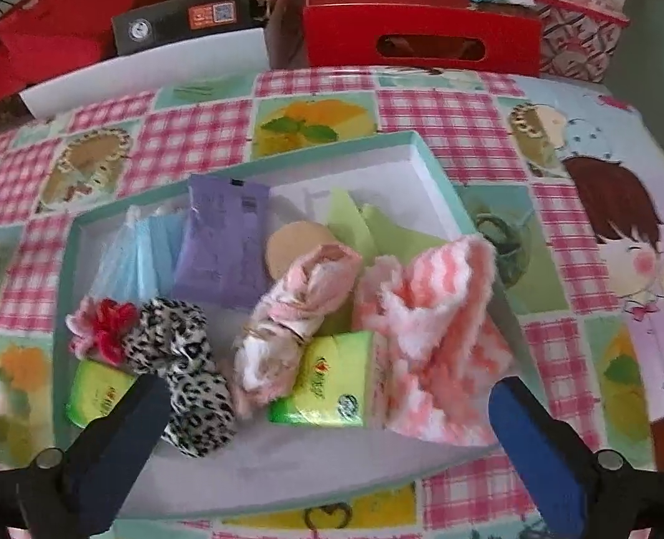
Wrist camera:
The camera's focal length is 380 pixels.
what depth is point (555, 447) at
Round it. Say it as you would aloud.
Seven centimetres
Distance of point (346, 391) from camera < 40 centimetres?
Yes
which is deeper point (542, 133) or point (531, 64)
Point (531, 64)
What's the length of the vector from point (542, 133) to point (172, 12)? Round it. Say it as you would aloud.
Forty-five centimetres
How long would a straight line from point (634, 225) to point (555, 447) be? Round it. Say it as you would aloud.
Thirty centimetres
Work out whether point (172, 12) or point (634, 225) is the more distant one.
Point (172, 12)
